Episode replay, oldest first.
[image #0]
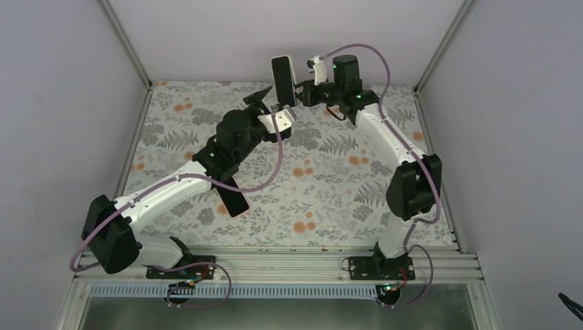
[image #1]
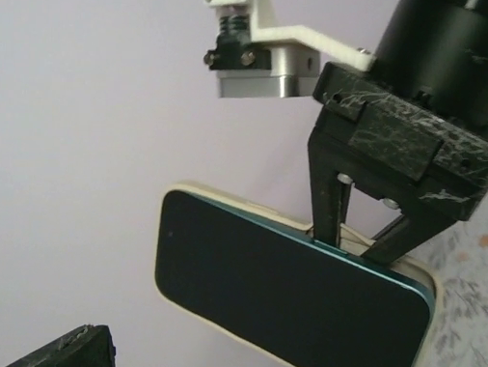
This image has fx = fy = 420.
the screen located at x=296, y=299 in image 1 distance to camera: 20 centimetres
